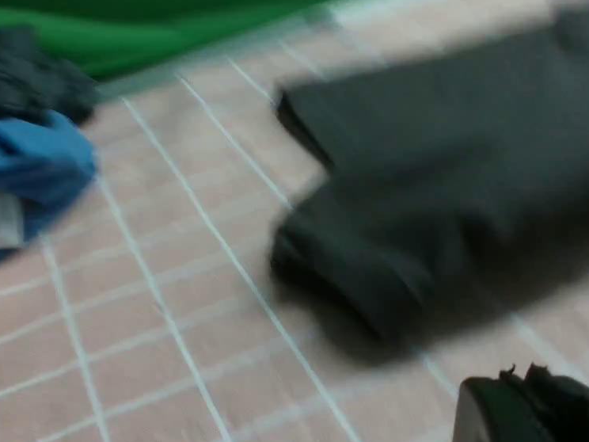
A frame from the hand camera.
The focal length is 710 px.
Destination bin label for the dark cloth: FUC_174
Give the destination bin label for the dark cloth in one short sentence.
The destination bin label is FUC_174.
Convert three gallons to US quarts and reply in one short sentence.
Three gallons is 12 US quarts.
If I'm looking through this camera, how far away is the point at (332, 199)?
38 cm.
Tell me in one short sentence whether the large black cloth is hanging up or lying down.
The large black cloth is lying down.
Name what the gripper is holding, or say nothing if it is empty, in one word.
Nothing
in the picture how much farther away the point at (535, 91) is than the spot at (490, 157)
11 cm.
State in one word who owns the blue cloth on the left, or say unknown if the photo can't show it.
Unknown
